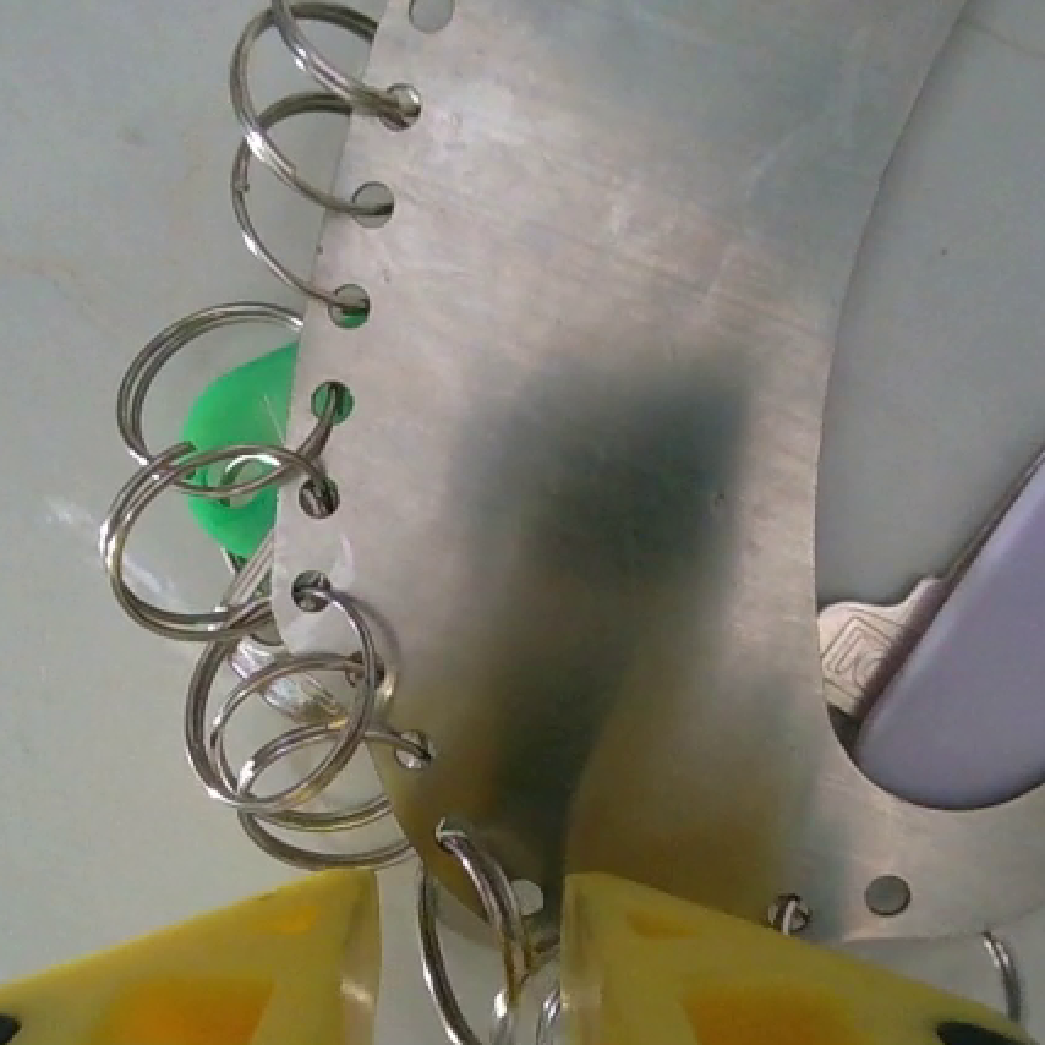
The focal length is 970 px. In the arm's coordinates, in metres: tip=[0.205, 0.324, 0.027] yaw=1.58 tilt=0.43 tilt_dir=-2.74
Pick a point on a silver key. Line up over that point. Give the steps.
Silver key: pixel (867, 639)
Going straight down, the gripper lands at: (480, 893)
Error right in the picture ≈ 0.038 m
Error up in the picture ≈ 0.027 m
Picture right, in the arm's axes = (cos(yaw), sin(yaw)) = (cos(1.58), sin(1.58)) = (-0.009, 1.000)
Picture up, in the arm's axes = (-sin(yaw), cos(yaw)) = (-1.000, -0.009)
Move = error right × picture right + error up × picture up = 0.038 × (-0.009, 1.000) + 0.027 × (-1.000, -0.009) = (-0.027, 0.038) m
Target = tip + move = (0.205, 0.324) + (-0.027, 0.038) = (0.178, 0.362) m
Length of the move = √((-0.027)² + 0.038²) = 0.047 m
Already lined up (within 0.02 m)? 0.047 ≥ 0.02, so no
